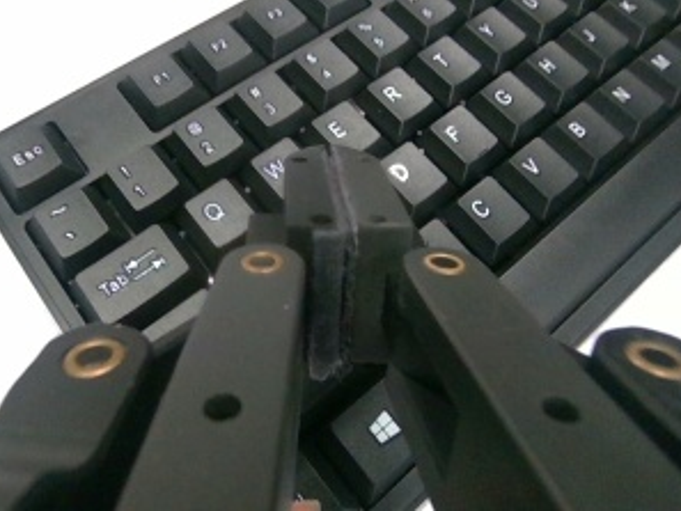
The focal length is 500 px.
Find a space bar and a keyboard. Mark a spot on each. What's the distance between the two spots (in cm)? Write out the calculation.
Space bar: pixel (583, 250), depth ≈ 11.7 cm
Keyboard: pixel (553, 90), depth ≈ 13.3 cm
Gap across the image ≈ 4.3 cm
Depth gap = 13.3 - 11.7 = 1.6 cm
Distance = √(gap across the image² + depth gap²) = √(4.3² + 1.6²) = 4.6 cm
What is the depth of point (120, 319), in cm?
10.4
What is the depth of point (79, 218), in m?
0.113
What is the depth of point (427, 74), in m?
0.134
